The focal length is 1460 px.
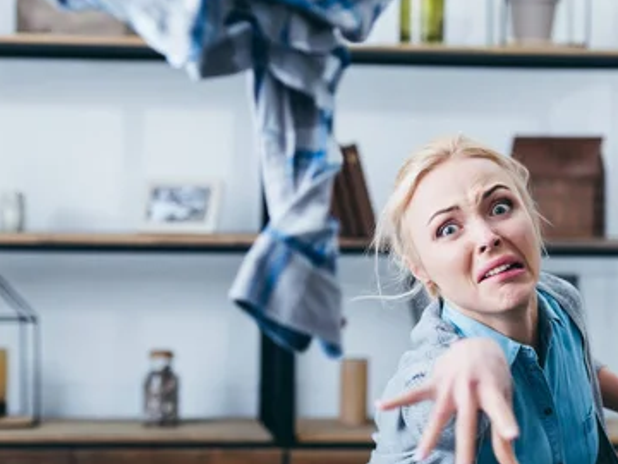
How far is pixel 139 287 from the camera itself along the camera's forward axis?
155 inches

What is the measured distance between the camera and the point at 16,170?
3.88 m

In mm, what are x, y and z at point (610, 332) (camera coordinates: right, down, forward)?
(828, 276, 3998)

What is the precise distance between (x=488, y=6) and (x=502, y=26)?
20 cm

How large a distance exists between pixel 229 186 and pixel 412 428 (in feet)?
7.55

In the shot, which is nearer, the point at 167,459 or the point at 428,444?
the point at 428,444

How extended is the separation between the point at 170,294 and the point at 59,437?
56cm

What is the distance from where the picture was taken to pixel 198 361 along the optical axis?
12.9 feet

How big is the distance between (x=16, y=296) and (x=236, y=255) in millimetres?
596

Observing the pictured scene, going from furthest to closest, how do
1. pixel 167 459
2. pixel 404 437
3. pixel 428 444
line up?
1. pixel 167 459
2. pixel 404 437
3. pixel 428 444

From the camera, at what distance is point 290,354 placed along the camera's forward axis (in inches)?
140

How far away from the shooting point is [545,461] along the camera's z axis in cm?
172

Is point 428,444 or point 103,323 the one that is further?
point 103,323

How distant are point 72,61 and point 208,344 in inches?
32.9

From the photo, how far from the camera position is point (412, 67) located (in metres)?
3.92

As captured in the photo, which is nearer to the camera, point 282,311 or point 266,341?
point 282,311

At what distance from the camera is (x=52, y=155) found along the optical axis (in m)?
3.89

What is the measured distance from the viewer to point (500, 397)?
4.27 feet

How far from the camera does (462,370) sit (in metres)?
1.32

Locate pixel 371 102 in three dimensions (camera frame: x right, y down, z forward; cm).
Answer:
(17, -35, 393)

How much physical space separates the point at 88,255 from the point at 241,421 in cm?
60

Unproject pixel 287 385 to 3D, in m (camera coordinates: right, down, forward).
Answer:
(-0.05, 0.37, 3.54)

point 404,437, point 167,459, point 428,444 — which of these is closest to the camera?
point 428,444
